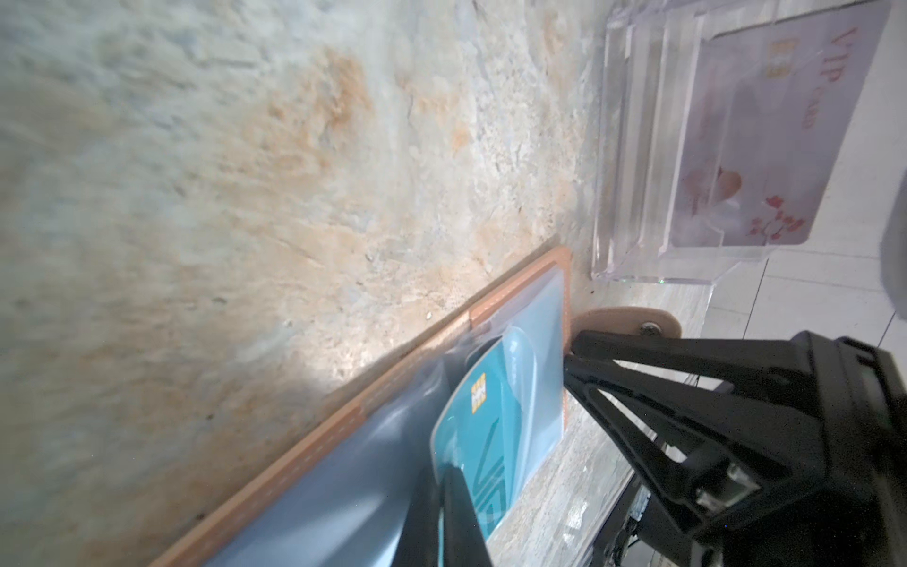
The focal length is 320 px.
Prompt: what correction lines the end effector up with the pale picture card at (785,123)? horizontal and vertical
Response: right by 14.6 centimeters / up by 9.0 centimeters

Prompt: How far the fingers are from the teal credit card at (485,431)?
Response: 2.7 centimeters

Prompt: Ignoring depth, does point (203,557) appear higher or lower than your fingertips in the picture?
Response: lower

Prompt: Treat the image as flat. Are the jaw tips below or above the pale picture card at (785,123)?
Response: below

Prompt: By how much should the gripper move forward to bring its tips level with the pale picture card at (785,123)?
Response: 8.8 centimeters

